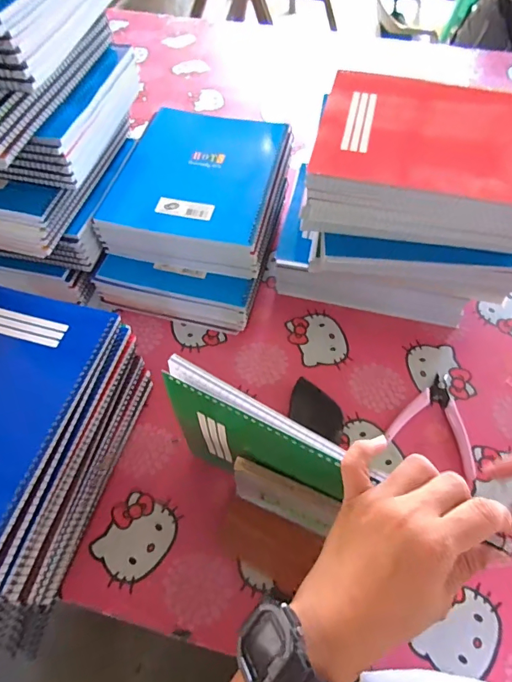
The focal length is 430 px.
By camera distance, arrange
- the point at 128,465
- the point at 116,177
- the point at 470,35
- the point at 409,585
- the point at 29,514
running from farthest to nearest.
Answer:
the point at 470,35 > the point at 116,177 > the point at 128,465 > the point at 29,514 > the point at 409,585

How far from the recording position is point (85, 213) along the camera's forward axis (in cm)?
52.6

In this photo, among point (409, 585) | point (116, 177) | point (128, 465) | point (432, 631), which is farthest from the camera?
point (116, 177)

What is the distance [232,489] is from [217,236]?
293mm

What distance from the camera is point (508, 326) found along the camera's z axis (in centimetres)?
58.4

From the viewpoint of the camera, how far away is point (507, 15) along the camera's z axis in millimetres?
1306

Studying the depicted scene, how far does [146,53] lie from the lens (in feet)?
3.140

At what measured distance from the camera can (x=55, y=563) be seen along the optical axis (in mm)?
400

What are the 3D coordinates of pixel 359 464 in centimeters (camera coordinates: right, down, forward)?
(6.5, 7.7, 27.1)

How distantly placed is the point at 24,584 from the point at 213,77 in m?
0.966

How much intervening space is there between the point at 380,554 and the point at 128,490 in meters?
0.312

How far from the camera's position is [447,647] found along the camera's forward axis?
0.404m

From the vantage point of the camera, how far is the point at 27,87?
0.372 meters

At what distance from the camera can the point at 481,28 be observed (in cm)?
139.6

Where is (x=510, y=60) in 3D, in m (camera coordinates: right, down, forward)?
(0.570, -0.630, 0.961)

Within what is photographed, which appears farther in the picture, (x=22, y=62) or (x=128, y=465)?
(x=128, y=465)

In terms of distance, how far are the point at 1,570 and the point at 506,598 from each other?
1.473ft

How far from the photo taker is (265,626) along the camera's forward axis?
243 mm

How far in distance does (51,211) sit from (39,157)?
0.055 m

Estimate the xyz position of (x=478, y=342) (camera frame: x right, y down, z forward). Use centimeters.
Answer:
(29.3, 0.2, 57.2)

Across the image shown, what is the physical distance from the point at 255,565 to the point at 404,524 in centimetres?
24.3

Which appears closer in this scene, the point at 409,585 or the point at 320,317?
the point at 409,585

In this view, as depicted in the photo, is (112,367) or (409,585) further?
(112,367)
